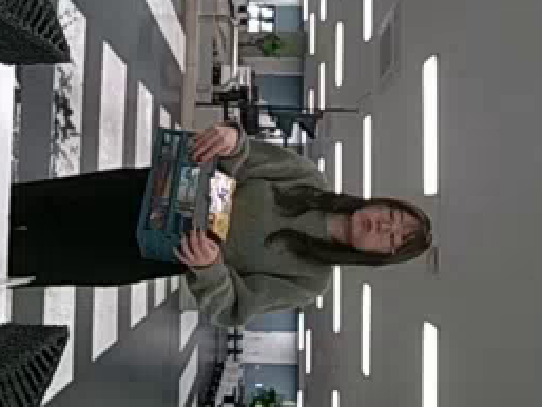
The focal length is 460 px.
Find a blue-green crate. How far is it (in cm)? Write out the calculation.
Pixel: (171, 159)
Endpoints: (167, 259), (188, 132)
Span in the image = sqrt((188 - 167)^2 + (259 - 132)^2) = 129 px
Actual span ≈ 32.6 cm
Distance = focal length * actual span / span in the image = 460 * 32.6 / 129 = 116.2 cm
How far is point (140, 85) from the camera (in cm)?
421.9
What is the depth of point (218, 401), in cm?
949.3
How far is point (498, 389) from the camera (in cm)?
293.7
